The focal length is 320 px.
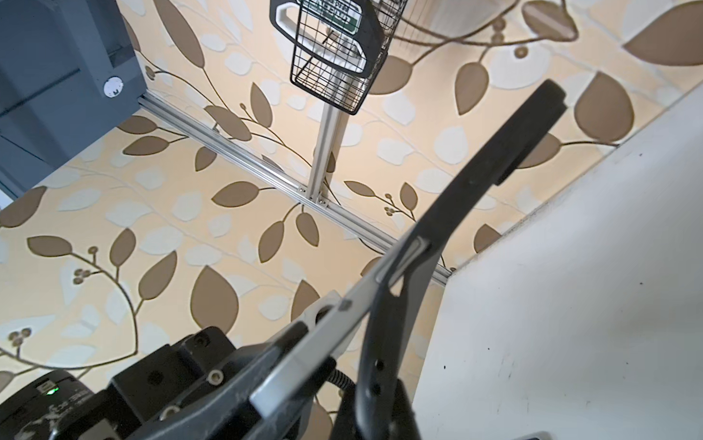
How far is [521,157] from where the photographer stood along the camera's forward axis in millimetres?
96

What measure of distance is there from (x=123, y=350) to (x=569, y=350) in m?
0.769

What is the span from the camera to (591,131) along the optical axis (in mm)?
451

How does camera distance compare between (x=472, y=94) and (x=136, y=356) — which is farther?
(x=136, y=356)

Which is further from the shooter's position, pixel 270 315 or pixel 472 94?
pixel 270 315

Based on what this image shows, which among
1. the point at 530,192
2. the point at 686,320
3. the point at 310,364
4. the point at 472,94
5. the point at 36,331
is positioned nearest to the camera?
the point at 310,364

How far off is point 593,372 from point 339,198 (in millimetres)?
659

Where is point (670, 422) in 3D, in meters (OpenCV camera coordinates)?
(0.228, 0.136, 0.217)

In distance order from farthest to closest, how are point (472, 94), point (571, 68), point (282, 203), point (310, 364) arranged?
point (282, 203), point (472, 94), point (571, 68), point (310, 364)

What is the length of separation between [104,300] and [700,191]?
3.108 feet

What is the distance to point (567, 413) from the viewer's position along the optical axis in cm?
30.2

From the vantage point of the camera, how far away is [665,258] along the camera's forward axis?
0.277 m

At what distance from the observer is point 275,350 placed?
0.109 metres

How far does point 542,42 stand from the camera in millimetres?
404

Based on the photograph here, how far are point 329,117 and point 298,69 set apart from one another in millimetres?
249

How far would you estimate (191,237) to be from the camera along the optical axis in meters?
0.802

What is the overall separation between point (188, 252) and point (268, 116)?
35.2 centimetres

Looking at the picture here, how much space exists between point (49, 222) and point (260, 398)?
91.6 centimetres

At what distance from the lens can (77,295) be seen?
27.40 inches

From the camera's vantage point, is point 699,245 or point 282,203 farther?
point 282,203

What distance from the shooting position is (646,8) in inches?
13.16

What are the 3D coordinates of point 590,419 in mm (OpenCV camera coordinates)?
(215, 167, 277)

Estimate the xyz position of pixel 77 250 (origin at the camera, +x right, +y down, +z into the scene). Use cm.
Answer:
(-58.4, 6.0, 73.4)
